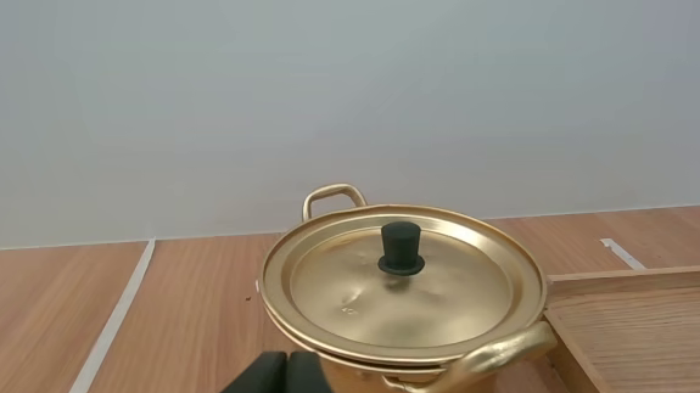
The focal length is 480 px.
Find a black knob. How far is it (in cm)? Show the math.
Pixel: (401, 250)
Edge pixels: (401, 222), (401, 276)
Span in pixels = 276 - 222 = 54 px
Physical span: about 3.2 cm
Distance = focal length * physical span / span in pixels = 480 * 3.2 / 54 = 28.4 cm
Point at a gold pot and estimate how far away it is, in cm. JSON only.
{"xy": [410, 330], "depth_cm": 24.5}
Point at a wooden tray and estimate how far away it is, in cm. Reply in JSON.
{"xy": [642, 366], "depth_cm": 30.2}
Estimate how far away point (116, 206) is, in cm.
46.9
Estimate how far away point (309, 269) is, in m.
0.301
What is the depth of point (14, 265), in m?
0.456
